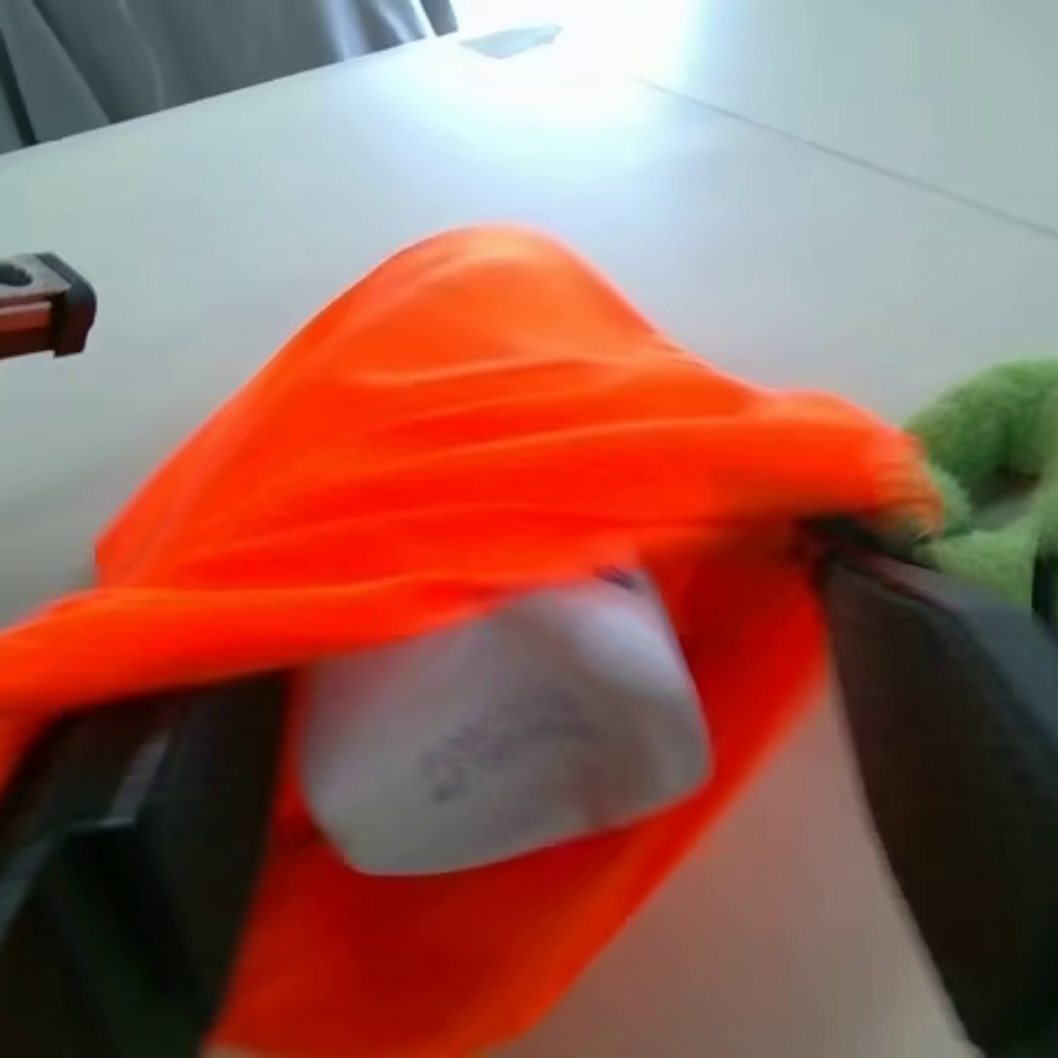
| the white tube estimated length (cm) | 4.1 |
